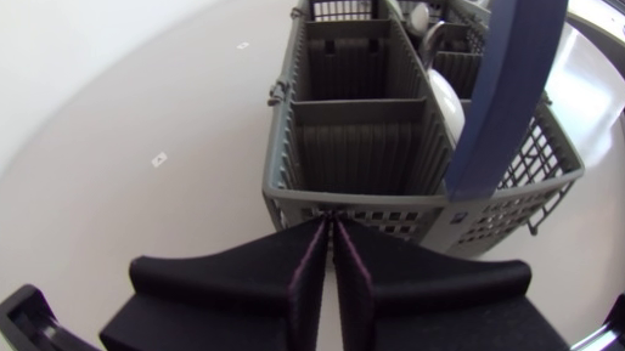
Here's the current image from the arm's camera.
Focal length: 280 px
Operator: What is the direct line distance between the spot at (x=186, y=282) and the spot at (x=215, y=96)? (in mm) A rough figure will do.
Robot: 326
Operator: Say how much deeper the spot at (x=215, y=96) sits than the spot at (x=373, y=56). (in mm) A rough figure will do.
Robot: 109
Operator: Let me know whether the spot at (x=234, y=136) is farther from the camera than 500 mm. Reply YES or NO.
Robot: NO
Operator: The spot at (x=186, y=282) or the spot at (x=176, y=118): which one is nearer the camera?
Robot: spot at (x=186, y=282)
Operator: how far between the spot at (x=373, y=56) and the spot at (x=204, y=81)
(in mm) A rough figure will do.
Robot: 245
Operator: At what distance from the camera does the spot at (x=215, y=115) appear? (in mm) A rough figure will do.
Robot: 304
Operator: what is distance of the spot at (x=204, y=81) to the camera
(in mm) A rough figure will do.
Robot: 350
